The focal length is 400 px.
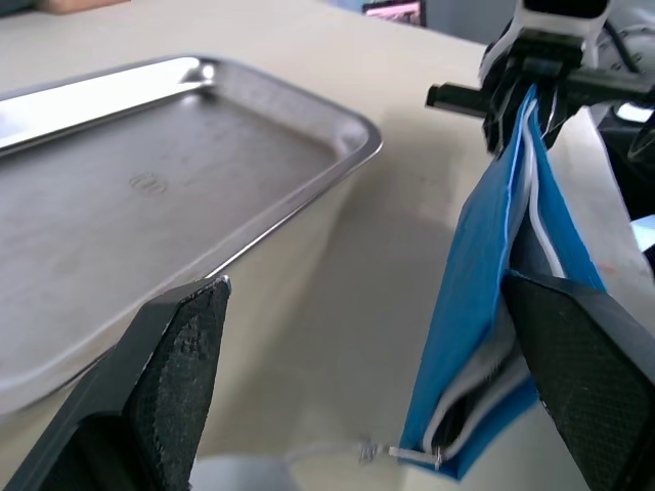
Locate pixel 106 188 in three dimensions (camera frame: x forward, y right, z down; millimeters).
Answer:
(244, -134, -33)

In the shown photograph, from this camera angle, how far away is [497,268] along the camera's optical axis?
9.2cm

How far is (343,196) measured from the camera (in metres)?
0.27

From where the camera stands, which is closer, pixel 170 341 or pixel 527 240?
pixel 170 341

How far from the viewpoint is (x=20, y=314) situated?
0.17 metres

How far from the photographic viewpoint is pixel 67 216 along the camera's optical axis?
0.728 ft

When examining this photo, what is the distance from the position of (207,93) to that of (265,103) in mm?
55

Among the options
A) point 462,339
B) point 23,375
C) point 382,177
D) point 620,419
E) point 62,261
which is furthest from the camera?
point 382,177

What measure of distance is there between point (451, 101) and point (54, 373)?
9.95 inches

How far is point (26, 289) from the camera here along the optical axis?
183 millimetres

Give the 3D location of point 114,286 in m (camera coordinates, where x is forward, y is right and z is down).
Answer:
(0.190, -0.101, 0.021)

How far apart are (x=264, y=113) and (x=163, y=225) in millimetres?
157

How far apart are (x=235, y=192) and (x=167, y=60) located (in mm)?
154

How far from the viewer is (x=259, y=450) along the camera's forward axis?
0.473 feet

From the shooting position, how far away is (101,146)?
0.28 m

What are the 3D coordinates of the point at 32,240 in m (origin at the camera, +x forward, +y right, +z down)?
(0.205, -0.152, -0.001)

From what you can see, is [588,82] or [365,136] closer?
[588,82]

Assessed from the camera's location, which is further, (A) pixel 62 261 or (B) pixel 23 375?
(A) pixel 62 261

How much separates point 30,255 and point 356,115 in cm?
23.0

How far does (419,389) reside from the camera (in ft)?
0.36

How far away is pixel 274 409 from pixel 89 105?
255 mm

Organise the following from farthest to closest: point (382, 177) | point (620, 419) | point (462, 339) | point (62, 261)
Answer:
point (382, 177), point (62, 261), point (462, 339), point (620, 419)

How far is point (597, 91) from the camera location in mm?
211
